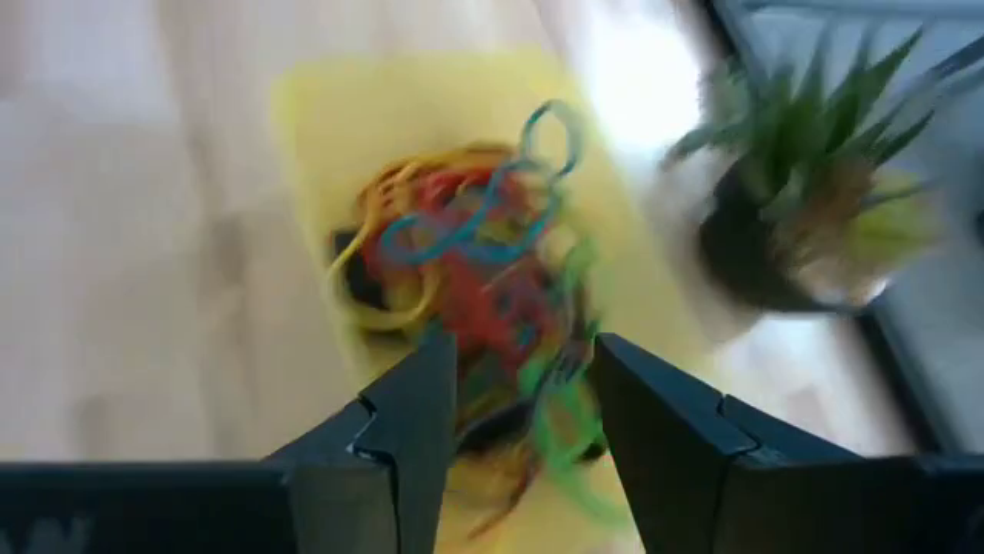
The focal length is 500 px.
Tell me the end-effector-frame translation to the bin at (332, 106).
Left by 0.090 metres; up by 0.046 metres; forward by 0.168 metres
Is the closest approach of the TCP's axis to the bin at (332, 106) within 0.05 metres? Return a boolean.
False
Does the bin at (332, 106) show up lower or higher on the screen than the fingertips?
Higher
